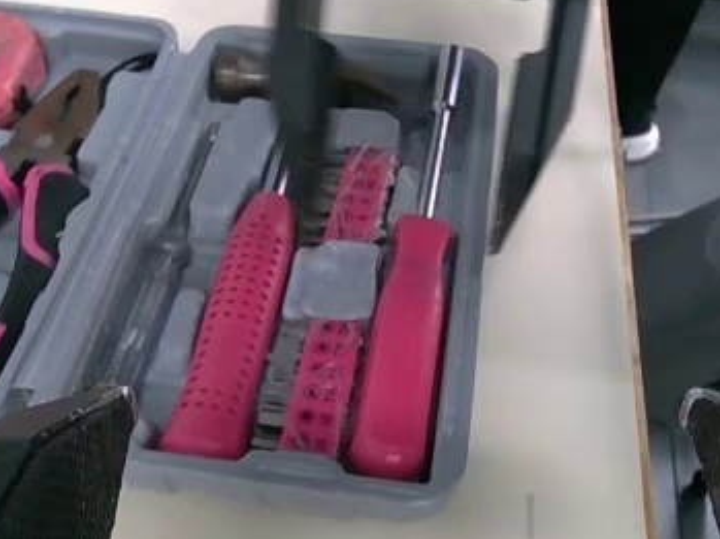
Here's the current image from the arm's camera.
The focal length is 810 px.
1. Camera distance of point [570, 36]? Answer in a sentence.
From the viewpoint of this photo, point [570, 36] is 219mm away.
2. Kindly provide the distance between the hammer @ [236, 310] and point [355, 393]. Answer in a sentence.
The distance from the hammer @ [236, 310] to point [355, 393] is 43mm.
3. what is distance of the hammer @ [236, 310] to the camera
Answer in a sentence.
The z-distance from the camera to the hammer @ [236, 310] is 238mm.
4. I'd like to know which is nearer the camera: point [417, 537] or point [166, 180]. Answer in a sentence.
Between point [166, 180] and point [417, 537], the nearer to the camera turns out to be point [417, 537].
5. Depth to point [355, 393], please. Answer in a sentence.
Seen from the camera, point [355, 393] lies at a depth of 225mm.
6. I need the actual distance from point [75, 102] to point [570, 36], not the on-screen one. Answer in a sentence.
From point [75, 102] to point [570, 36] it is 178mm.
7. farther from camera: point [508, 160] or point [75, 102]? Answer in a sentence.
Comparing point [75, 102] and point [508, 160], the more distant object is point [75, 102].
